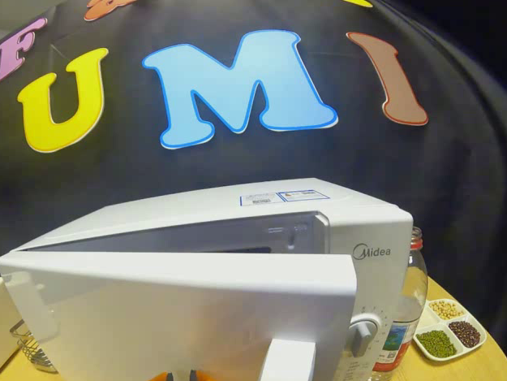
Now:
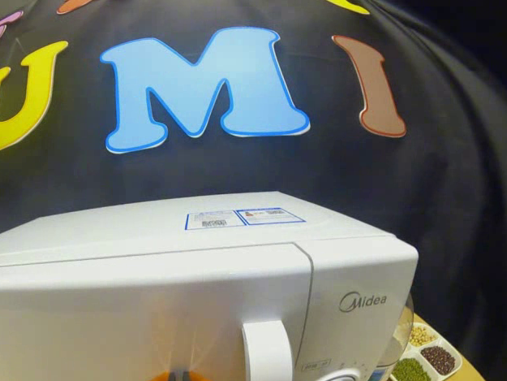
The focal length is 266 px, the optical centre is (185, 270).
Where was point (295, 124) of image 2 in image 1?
[325, 118]
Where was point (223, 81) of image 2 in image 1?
[258, 82]
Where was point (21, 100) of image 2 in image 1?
[74, 103]
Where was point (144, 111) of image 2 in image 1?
[192, 111]
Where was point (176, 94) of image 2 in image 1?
[217, 95]
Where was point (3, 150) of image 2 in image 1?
[64, 149]
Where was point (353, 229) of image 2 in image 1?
[361, 201]
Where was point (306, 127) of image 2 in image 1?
[334, 120]
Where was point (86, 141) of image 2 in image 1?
[141, 139]
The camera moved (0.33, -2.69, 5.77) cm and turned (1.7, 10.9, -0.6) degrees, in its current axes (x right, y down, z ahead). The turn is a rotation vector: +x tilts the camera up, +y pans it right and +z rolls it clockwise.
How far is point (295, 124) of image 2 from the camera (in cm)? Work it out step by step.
In image 1: (325, 118)
Lens distortion: too large to triangulate
Depth by eye ≈ 35.0 cm
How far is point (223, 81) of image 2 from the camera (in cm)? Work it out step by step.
In image 1: (258, 82)
Lens distortion: too large to triangulate
Depth by eye ≈ 32.9 cm
